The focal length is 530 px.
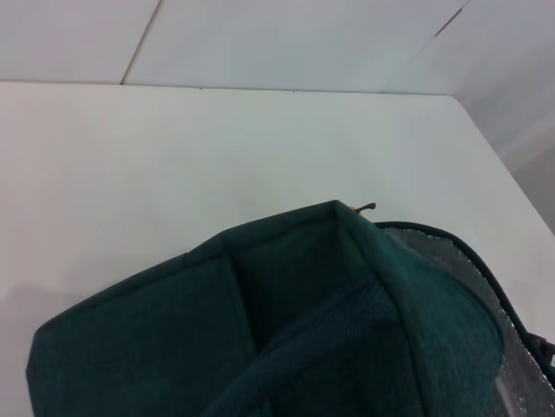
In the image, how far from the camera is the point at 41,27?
1.251 ft

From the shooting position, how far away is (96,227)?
38.6 centimetres

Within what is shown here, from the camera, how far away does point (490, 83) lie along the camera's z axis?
0.888 meters

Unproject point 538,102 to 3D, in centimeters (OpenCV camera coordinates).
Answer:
(54.9, -22.4, 110.2)

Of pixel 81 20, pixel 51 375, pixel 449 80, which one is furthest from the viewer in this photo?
pixel 449 80

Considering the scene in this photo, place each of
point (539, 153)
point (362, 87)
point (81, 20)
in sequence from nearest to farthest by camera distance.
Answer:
point (81, 20)
point (362, 87)
point (539, 153)

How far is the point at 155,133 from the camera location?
1.533 ft

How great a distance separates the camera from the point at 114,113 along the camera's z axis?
0.453 m

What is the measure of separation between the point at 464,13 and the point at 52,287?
1.829 ft

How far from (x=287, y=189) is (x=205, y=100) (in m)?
0.121

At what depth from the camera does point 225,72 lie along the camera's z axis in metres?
0.528

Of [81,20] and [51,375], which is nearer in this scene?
[51,375]

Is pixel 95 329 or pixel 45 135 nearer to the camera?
pixel 95 329

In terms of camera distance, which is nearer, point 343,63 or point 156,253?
point 156,253

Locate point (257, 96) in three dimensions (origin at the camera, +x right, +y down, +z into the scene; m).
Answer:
(-0.017, -0.125, 0.578)

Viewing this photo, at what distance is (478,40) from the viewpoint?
72.3 cm

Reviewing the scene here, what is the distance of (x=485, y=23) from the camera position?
0.689m

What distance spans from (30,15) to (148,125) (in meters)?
0.130

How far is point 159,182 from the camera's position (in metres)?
0.440

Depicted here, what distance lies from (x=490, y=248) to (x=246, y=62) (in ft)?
1.289

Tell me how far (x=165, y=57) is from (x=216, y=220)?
152mm

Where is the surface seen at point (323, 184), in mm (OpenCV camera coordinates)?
(54, -28, 561)

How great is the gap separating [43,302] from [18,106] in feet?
0.525
